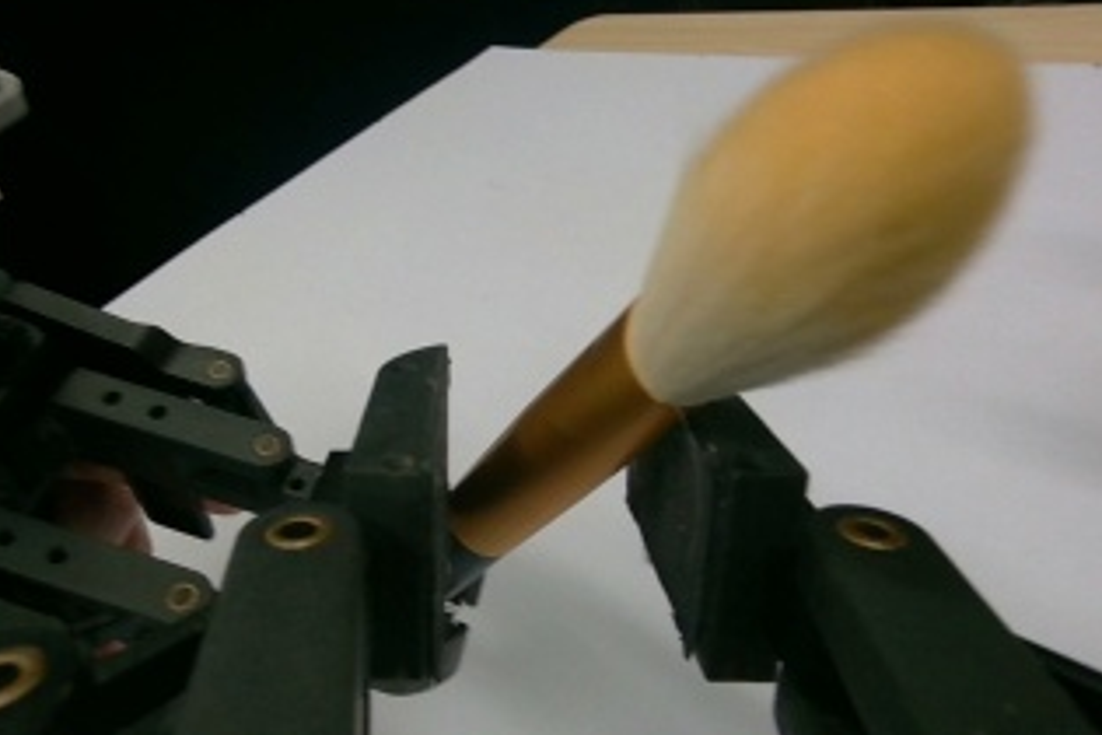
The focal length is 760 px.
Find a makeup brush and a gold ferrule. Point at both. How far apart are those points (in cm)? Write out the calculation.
Makeup brush: pixel (841, 194), depth ≈ 5.2 cm
Gold ferrule: pixel (596, 421), depth ≈ 8.6 cm
Gap across the image ≈ 2.1 cm
Depth gap = 8.6 − 5.2 = 3.4 cm
Distance = √(gap across the image² + depth gap²) = √(2.1² + 3.4²) = 4.0 cm
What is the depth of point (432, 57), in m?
1.42
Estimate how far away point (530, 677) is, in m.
0.20
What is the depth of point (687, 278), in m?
0.07
